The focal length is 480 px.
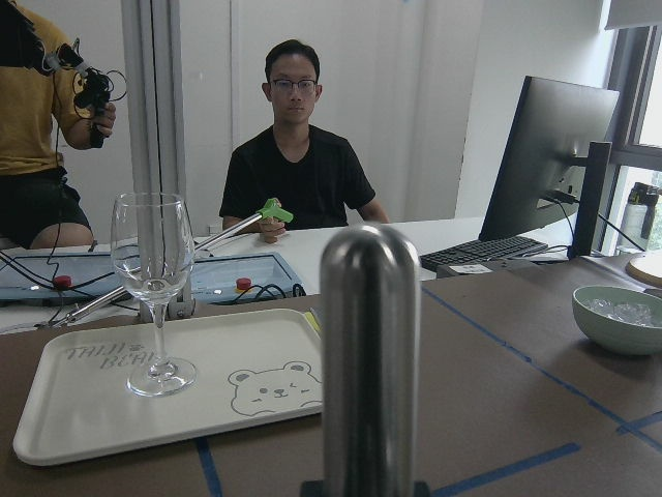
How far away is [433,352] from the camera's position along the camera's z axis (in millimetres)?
599

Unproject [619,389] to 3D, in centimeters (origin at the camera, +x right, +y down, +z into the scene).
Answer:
(32.3, 15.6, 53.9)

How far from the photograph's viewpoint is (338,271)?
0.313 feet

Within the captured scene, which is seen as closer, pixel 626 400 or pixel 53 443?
pixel 53 443

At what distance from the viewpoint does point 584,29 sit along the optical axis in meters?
2.409

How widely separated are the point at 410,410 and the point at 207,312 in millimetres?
603

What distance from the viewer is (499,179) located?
90.5cm

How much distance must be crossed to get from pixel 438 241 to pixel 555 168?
447 mm

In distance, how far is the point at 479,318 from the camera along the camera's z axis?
27.60 inches

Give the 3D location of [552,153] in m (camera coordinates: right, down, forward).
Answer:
(0.463, -0.204, 1.007)

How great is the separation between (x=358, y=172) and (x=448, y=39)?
101.0 cm

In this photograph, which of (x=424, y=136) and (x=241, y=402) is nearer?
(x=241, y=402)

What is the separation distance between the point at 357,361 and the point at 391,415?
0.043ft

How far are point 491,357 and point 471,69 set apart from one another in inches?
76.41

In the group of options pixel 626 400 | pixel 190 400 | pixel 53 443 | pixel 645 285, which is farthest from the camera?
pixel 645 285

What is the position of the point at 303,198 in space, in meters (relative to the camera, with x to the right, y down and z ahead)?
(-0.098, -0.186, 1.687)

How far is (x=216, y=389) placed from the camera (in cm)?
50.1

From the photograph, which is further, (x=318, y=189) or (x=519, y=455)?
(x=318, y=189)

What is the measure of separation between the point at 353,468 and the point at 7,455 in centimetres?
42.6

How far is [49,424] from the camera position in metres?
0.435

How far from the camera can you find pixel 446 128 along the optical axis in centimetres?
238.9

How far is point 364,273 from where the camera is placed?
0.305 ft

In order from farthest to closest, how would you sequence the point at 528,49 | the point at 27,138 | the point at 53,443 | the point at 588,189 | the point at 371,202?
the point at 528,49 > the point at 371,202 > the point at 27,138 > the point at 588,189 > the point at 53,443
